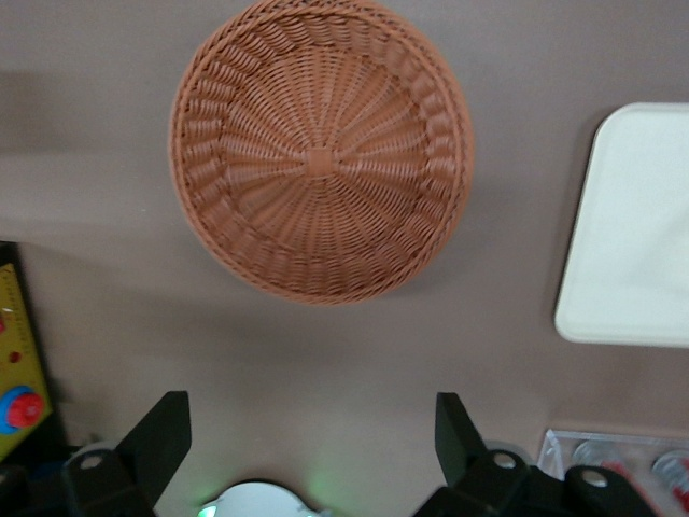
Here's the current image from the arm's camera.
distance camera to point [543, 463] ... 57.8 centimeters
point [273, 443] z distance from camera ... 60.7 centimeters
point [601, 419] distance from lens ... 54.9 centimeters
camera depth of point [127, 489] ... 8.9 centimeters
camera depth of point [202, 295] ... 52.4 centimeters
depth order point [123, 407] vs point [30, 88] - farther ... Point [123, 407]
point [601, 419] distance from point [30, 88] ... 78.8 centimeters
